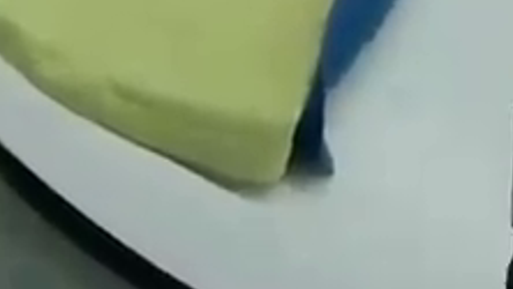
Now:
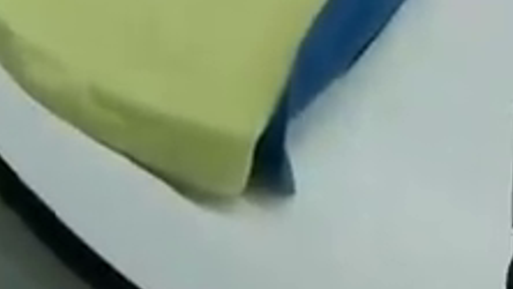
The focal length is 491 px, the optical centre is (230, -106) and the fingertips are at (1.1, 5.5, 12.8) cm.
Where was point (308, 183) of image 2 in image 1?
[345, 161]
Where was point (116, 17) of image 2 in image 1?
[126, 2]
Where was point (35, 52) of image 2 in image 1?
[46, 48]
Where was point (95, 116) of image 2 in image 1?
[118, 112]
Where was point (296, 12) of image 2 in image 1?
out of view
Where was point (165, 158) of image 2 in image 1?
[196, 150]
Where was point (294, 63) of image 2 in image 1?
[324, 38]
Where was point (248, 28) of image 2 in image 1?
[265, 3]
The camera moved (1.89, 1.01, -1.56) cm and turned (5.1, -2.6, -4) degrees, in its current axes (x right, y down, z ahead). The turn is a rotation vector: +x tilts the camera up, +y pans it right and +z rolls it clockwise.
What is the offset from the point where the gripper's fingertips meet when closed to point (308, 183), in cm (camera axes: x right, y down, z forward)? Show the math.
Match in image 1: (345, 161)
Lens distortion: too large to triangulate
Depth ≈ 23.5 cm
Right of the camera ≈ 4.3 cm
Down from the camera ≈ 16.0 cm
Offset = (right, down, depth) - fingertips = (4.3, 16.0, 23.5) - (1.1, 5.5, 12.8) = (3.2, 10.5, 10.7) cm
Is that point where the fingertips would close? no
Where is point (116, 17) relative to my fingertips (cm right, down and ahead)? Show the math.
Match in image 1: (126, 2)
Lens distortion: too large to triangulate
Depth ≈ 33.5 cm
Right of the camera ≈ -8.1 cm
Down from the camera ≈ 8.7 cm
Offset = (right, down, depth) - fingertips = (-8.1, 8.7, 33.5) - (1.1, 5.5, 12.8) = (-9.2, 3.2, 20.7) cm
Is that point where the fingertips would close? no
